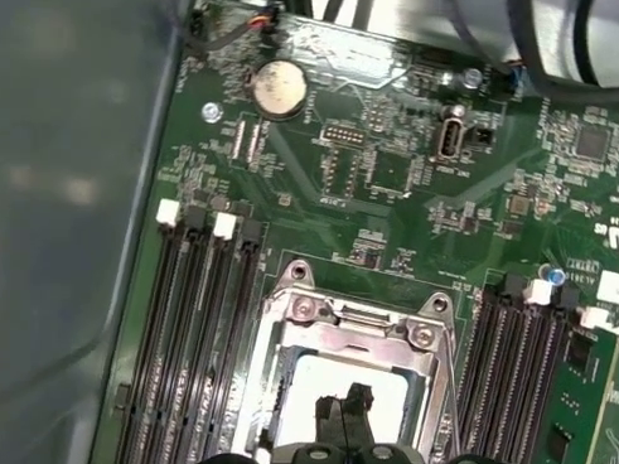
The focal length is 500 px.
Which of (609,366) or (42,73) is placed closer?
(42,73)

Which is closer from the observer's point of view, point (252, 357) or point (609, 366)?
point (609, 366)

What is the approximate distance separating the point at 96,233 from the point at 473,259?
0.137 meters

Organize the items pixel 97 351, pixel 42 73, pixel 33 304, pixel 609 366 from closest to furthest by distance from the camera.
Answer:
pixel 42 73 < pixel 33 304 < pixel 609 366 < pixel 97 351

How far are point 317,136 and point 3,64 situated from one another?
0.379 ft

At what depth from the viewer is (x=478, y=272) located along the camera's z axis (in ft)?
0.641

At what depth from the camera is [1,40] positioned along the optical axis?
9.3 cm

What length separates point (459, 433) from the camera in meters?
0.196

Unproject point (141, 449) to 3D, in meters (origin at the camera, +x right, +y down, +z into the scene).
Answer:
(-0.065, 0.085, 0.197)

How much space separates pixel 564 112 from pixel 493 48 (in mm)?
39

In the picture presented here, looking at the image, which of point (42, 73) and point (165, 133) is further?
point (165, 133)

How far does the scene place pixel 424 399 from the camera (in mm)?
194

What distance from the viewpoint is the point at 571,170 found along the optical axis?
19.3cm

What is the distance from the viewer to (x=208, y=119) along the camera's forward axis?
0.191 meters

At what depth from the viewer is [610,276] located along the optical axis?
0.195 metres

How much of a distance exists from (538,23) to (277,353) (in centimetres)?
17.2

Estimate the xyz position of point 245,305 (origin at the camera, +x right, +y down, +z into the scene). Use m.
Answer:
(-0.025, 0.028, 0.193)

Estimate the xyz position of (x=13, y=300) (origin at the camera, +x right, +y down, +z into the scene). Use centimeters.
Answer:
(-7.1, 1.6, 11.9)

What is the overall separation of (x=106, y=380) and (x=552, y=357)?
173mm

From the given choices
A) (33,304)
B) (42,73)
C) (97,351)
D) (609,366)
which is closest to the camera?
(42,73)

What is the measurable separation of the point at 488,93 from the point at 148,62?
0.417ft

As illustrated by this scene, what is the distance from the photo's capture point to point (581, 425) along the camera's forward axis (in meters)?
0.171

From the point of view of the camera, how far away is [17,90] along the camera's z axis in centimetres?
10.2
